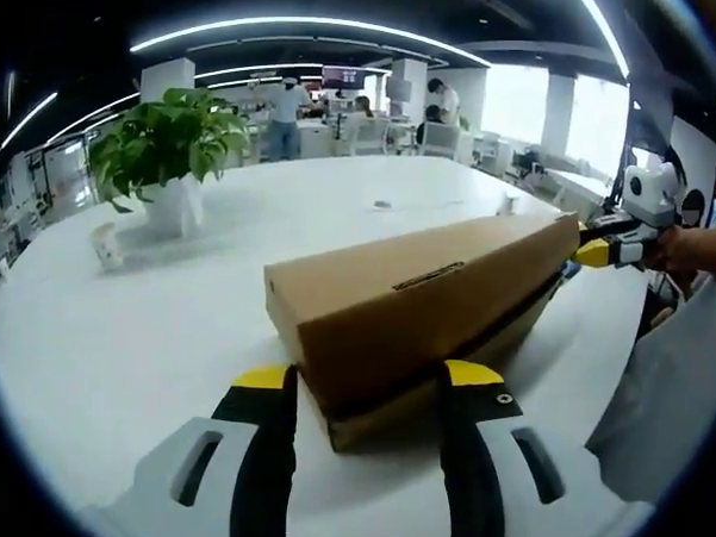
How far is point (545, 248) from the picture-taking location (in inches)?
5.99

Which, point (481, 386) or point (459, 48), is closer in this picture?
point (481, 386)

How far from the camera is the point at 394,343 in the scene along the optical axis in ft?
0.32

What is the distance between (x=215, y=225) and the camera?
1.578ft

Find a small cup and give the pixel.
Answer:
[107, 247]

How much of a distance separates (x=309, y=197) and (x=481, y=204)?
1.589ft

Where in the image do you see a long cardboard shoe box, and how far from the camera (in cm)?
[429, 300], 10.1 cm

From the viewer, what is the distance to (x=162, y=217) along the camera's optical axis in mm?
401

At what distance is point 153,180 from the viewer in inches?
12.92

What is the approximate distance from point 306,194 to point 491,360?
1.854 feet

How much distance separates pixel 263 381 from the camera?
9.2 centimetres

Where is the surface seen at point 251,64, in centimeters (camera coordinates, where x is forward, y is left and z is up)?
(426.1, 265.2, 493.2)

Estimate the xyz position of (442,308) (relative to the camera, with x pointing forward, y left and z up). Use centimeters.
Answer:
(10.5, -3.7, -1.8)

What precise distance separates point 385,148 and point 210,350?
10.530 feet

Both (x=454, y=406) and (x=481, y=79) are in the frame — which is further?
(x=481, y=79)

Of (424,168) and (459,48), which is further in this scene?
(459,48)

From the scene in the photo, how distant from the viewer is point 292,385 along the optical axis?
0.10m

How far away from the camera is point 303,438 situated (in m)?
0.18

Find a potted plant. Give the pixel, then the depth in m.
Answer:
(167, 157), 0.319 m

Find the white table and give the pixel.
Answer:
[149, 336]

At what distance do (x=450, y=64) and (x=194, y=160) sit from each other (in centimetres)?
714.3
